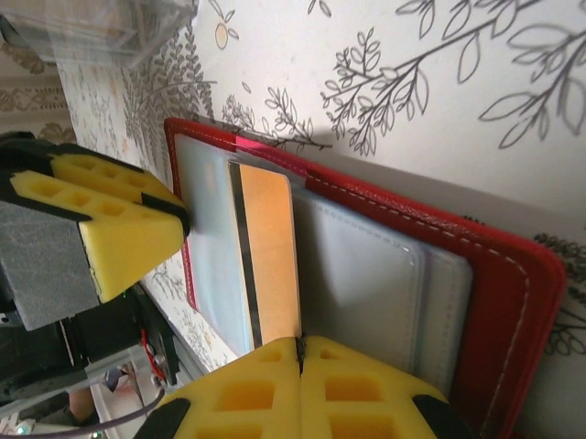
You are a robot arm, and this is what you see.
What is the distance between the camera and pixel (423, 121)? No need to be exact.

about 3 inches

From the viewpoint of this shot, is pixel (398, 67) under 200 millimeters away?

yes

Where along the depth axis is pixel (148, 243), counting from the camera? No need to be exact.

about 6 inches

